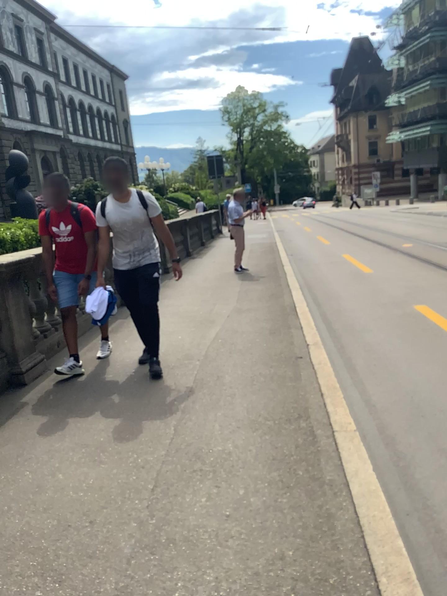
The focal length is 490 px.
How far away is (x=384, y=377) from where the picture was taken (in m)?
4.02

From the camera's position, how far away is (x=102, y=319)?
4.22 metres

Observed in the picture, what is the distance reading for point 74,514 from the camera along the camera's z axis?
7.79 feet

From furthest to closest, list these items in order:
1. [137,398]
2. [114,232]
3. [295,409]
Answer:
[114,232], [137,398], [295,409]

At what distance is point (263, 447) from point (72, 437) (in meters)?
1.23

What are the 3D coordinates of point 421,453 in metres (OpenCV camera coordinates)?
(1.14, 0.93, 2.81)

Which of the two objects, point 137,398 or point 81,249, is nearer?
point 137,398

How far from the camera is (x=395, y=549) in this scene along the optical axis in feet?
6.58

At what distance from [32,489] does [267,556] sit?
1.35 m

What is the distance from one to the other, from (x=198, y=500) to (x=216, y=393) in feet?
4.40

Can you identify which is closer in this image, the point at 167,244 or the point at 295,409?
the point at 295,409

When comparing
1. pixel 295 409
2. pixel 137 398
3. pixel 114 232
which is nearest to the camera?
pixel 295 409

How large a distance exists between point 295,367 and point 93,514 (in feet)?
7.20

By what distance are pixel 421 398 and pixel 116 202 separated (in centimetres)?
287

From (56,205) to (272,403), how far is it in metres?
2.46

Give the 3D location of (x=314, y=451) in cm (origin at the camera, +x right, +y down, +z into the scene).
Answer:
(52, 91, 279)

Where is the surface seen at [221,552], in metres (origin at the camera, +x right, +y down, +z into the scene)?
(-0.01, 1.09, 2.05)

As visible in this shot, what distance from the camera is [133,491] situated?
2.54 meters

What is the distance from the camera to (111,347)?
4980 millimetres

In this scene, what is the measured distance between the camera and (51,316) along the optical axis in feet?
14.7

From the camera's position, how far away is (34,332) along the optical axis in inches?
171

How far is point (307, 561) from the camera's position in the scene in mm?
1946
